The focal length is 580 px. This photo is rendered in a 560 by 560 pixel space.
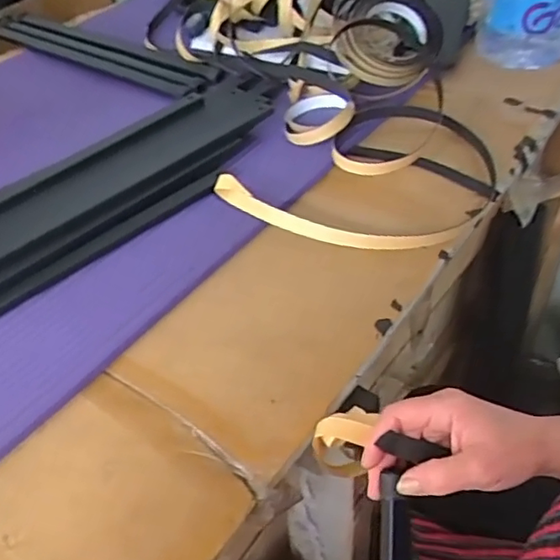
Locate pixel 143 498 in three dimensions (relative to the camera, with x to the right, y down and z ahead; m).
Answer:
(-0.090, 0.143, 0.383)

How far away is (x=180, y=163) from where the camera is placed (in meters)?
0.62

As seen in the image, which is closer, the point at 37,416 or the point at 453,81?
the point at 37,416

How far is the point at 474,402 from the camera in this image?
0.39 metres

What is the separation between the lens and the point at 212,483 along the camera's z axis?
0.40 metres

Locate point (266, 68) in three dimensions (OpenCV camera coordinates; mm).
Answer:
(-18, -294, 811)

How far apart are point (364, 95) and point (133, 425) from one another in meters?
0.48

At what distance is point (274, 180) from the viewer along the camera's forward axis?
2.042 ft

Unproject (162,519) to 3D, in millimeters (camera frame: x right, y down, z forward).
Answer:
(-77, 156, 381)

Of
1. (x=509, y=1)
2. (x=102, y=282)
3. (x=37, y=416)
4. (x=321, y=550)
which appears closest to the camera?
(x=37, y=416)

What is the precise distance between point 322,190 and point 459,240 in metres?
0.15

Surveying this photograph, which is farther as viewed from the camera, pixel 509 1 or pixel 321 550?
pixel 509 1

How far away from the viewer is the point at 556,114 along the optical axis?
671mm

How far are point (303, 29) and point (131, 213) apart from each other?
15.09 inches

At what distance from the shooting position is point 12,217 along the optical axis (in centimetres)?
57.9

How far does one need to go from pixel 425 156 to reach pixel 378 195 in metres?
0.08

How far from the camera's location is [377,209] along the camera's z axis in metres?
0.56

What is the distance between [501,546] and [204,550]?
1.028 feet

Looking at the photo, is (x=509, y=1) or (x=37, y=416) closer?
(x=37, y=416)

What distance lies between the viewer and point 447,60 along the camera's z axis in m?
0.74

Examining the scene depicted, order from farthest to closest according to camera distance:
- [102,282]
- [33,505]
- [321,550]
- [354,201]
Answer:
[321,550] > [354,201] > [102,282] > [33,505]

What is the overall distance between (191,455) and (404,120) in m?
0.45

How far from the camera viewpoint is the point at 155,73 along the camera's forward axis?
2.708 ft
